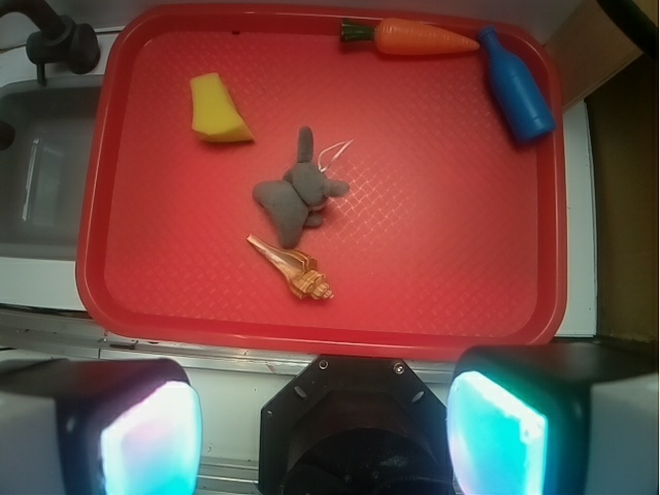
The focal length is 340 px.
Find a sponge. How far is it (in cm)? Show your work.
Position in the image: (219, 109)
Opposite edges: (193, 79), (228, 143)
Size in the image = √((228 − 193)² + (143 − 79)²) = 73 px
Actual size ≈ 6.1 cm
Distance = focal length × actual size ÷ size in the image = 340 × 6.1 ÷ 73 = 28.4 cm
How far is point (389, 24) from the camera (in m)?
0.284
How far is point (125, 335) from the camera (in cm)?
28.2
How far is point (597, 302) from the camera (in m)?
0.285
